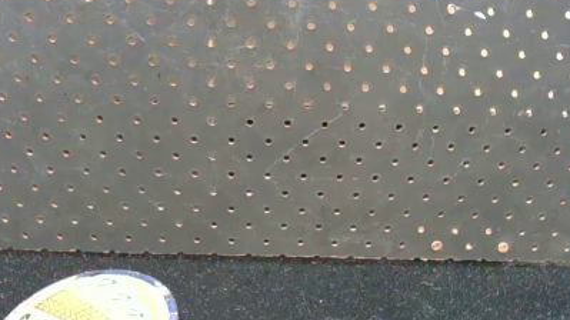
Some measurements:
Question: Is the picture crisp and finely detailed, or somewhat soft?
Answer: Somewhat soft

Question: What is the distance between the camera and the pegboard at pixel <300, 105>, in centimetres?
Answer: 31.8 cm

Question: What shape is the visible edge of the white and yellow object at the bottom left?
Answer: Its visible edge is curved and rounded.

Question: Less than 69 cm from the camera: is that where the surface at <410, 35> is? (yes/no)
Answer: Yes

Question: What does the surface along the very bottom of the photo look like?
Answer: It is a dark, speckled surface with a rough-looking texture.

